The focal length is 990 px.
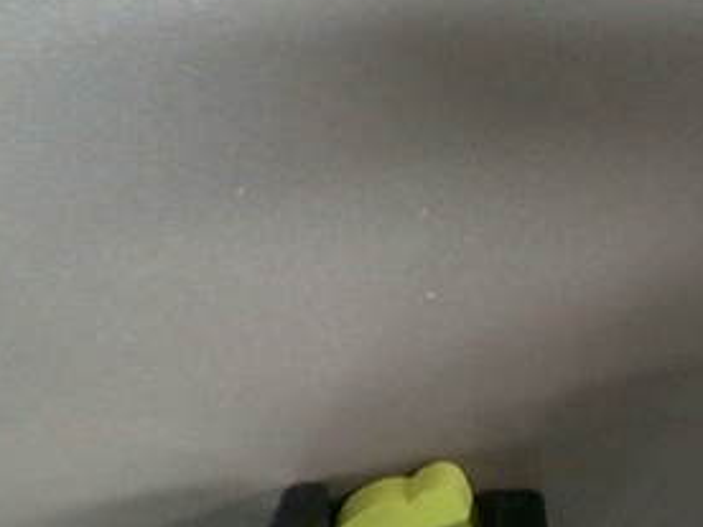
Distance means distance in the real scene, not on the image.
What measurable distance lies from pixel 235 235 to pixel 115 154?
21 millimetres

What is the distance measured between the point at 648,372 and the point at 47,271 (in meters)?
0.093

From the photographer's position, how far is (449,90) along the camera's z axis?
0.460 ft

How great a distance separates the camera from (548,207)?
14.4 cm

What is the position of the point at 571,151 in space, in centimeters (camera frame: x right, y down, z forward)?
(3.2, -1.6, 14.1)

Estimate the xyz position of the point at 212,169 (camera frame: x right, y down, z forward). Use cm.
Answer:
(-2.0, -1.4, 14.8)

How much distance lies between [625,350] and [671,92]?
0.131 ft

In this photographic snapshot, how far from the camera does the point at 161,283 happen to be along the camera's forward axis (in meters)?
0.155

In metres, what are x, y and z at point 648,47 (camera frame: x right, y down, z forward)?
(0.042, -0.031, 0.135)

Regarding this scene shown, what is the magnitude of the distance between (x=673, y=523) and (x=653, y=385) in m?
0.024

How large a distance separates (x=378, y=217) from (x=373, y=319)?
0.64 inches

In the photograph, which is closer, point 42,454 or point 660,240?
point 660,240

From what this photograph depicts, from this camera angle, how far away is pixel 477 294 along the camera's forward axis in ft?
0.490

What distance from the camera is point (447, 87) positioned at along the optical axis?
14.0 cm

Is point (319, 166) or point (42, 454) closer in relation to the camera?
point (319, 166)

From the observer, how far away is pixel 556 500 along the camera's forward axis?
0.158 m

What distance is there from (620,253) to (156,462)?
0.080m

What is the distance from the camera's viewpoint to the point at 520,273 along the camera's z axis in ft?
0.484

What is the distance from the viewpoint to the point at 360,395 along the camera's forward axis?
15.7cm

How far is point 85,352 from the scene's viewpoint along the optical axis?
160mm
